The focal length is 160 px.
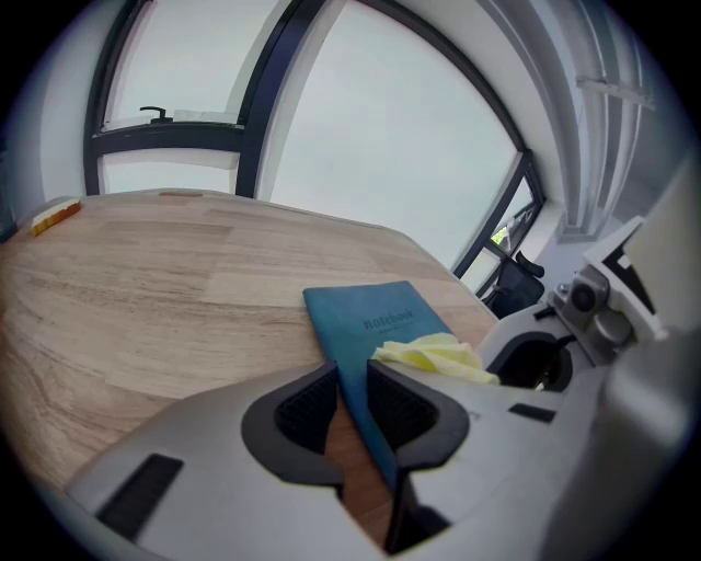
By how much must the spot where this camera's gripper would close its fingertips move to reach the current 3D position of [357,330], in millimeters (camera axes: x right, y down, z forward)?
(-1, -10, 27)

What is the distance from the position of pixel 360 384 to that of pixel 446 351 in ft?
0.200

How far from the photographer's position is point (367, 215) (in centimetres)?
87.6

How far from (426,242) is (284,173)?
999 millimetres

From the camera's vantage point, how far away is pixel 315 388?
0.262ft

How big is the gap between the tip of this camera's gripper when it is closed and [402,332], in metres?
0.061

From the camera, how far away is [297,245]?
23.6 cm

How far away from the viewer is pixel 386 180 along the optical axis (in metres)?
0.768

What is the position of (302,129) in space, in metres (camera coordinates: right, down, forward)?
(-0.192, -0.624, 0.535)

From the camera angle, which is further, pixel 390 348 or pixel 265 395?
pixel 390 348

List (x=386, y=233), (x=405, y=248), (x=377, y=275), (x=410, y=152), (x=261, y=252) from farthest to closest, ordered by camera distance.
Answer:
1. (x=410, y=152)
2. (x=386, y=233)
3. (x=405, y=248)
4. (x=377, y=275)
5. (x=261, y=252)

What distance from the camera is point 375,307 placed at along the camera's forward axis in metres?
0.166

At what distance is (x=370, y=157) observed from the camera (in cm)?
67.8

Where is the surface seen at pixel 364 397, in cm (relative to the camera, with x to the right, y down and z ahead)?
(1.0, 7.8, 9.5)

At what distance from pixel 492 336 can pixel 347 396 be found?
0.113 metres

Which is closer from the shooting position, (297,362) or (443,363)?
(443,363)

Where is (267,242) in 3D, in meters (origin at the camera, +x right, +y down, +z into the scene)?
(-0.114, -0.052, 0.216)

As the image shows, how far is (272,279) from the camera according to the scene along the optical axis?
163 mm

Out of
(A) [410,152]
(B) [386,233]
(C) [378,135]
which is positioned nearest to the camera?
(B) [386,233]

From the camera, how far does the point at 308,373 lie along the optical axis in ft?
0.289

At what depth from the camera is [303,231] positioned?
0.933ft

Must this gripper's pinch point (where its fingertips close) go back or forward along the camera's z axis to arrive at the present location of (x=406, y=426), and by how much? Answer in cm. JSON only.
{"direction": "back", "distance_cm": 5.2}

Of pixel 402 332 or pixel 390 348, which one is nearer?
pixel 390 348

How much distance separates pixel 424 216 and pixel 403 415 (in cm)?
112.0

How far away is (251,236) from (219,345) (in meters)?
0.171

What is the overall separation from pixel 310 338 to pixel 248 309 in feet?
0.190

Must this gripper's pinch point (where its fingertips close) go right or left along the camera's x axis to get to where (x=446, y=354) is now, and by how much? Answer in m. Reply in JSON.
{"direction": "right", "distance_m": 0.048}
